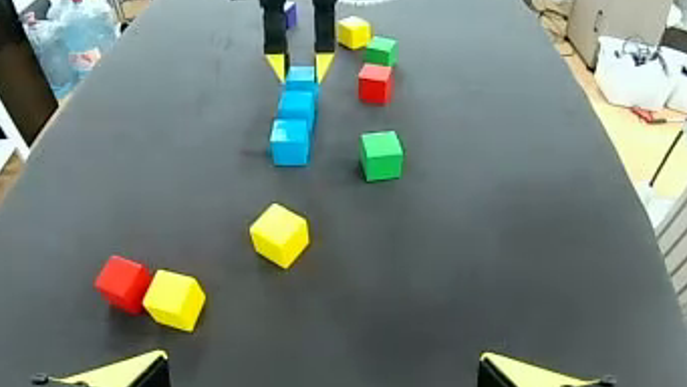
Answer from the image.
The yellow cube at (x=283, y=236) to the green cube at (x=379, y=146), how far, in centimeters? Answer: About 12.0 cm.
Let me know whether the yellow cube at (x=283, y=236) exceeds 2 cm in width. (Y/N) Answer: Y.
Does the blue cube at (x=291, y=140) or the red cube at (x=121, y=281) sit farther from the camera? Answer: The blue cube.
